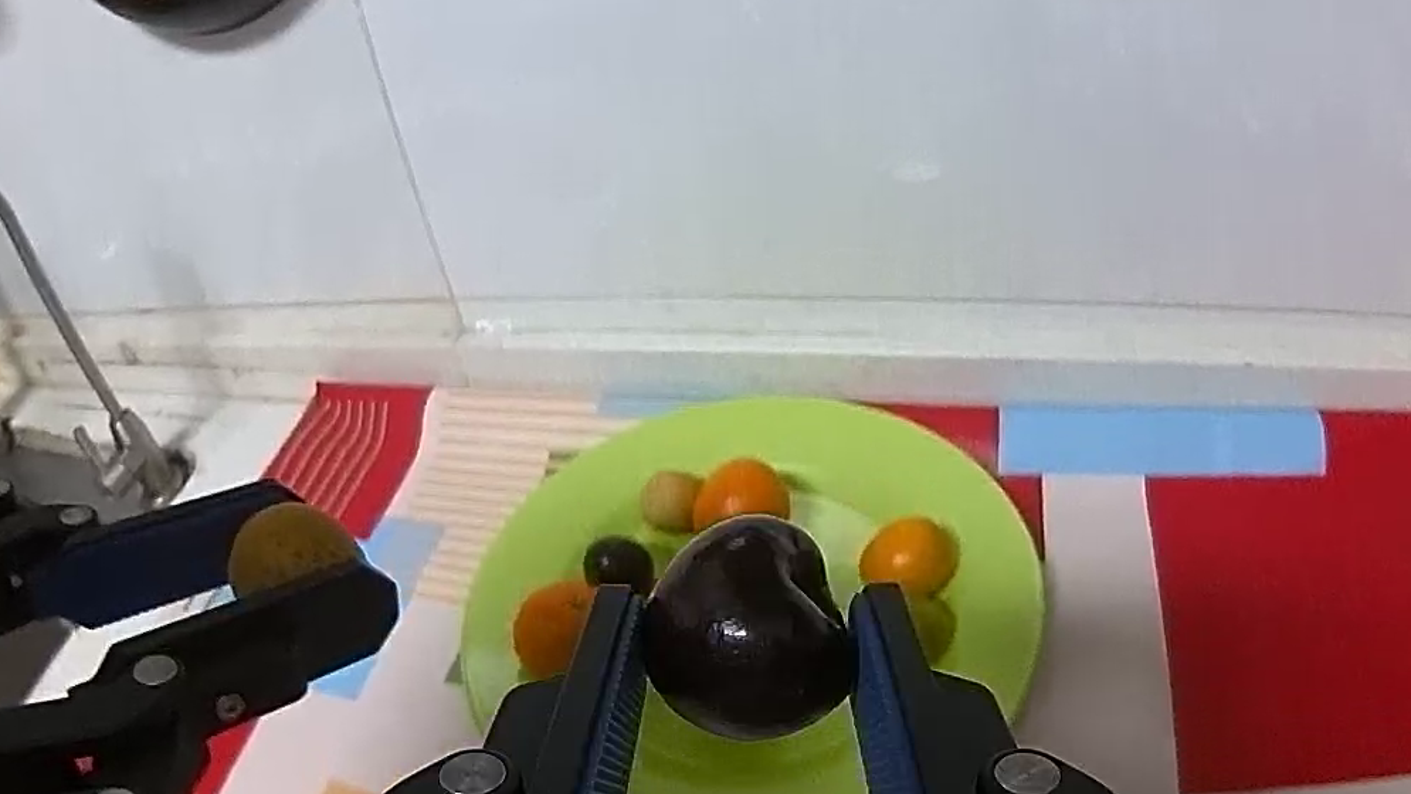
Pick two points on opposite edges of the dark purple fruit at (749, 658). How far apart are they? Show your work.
True span: about 2.9 cm
Edges: (704, 529), (778, 739)
Apparent span = sqrt((778 - 704)^2 + (739 - 529)^2) = 223 px
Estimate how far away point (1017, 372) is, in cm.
37.0
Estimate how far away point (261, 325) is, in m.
0.476
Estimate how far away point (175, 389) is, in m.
0.512
